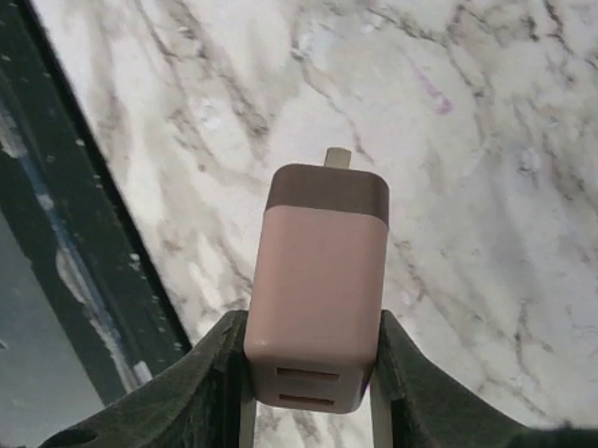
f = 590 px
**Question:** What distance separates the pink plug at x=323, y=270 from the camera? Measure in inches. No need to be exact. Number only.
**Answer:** 5

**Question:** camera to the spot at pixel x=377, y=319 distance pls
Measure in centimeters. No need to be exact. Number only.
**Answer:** 12

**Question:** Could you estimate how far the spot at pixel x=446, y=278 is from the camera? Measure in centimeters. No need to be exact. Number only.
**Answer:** 21

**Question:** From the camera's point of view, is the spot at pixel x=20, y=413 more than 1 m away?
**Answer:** No.

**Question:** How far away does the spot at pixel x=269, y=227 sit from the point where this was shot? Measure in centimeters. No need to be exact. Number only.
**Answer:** 13

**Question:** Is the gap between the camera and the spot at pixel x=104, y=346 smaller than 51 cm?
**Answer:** Yes.

